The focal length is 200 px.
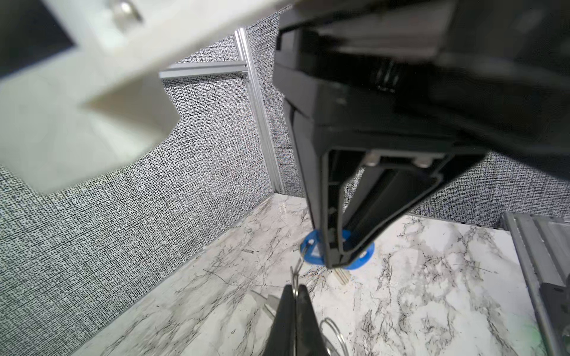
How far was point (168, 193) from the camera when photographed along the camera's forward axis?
1.862ft

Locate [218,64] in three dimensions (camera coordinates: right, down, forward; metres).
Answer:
(-0.234, -0.348, 0.622)

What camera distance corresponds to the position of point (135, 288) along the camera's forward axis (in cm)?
51.5

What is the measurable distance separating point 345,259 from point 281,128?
71.0 centimetres

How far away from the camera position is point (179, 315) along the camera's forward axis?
1.400ft

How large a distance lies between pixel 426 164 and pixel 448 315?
0.39m

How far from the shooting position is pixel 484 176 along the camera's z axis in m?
0.49

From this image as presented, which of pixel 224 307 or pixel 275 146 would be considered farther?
pixel 275 146

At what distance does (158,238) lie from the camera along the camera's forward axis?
1.819 feet

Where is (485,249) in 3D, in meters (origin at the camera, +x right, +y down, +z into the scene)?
(0.402, 0.130, 0.414)

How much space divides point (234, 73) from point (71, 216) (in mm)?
570

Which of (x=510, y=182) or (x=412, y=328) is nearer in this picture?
(x=412, y=328)

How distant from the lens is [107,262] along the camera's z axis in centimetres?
47.2

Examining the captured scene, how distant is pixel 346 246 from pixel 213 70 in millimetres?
683

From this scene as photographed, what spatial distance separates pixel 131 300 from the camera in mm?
506

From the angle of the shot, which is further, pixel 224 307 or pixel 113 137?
pixel 224 307

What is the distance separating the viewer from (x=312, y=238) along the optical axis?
10.0cm
